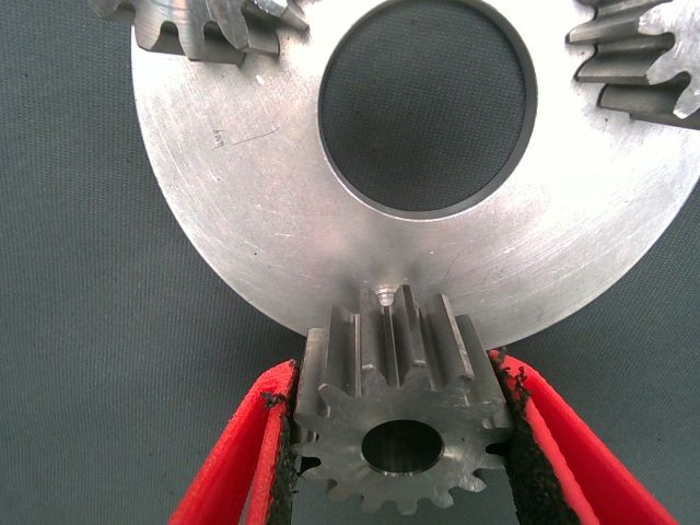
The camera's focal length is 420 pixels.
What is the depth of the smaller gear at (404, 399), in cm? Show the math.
Real size ~ 3.7 cm
Edges: (297, 403), (504, 397)
Size in the image = sqrt((504 - 297)**2 + (403 - 397)**2) = 207 px
Depth = focal length * real size / size in the image = 420 * 3.7 / 207 = 7.5 cm
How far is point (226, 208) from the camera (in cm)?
11.1
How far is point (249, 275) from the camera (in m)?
0.120
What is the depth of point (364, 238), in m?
0.113
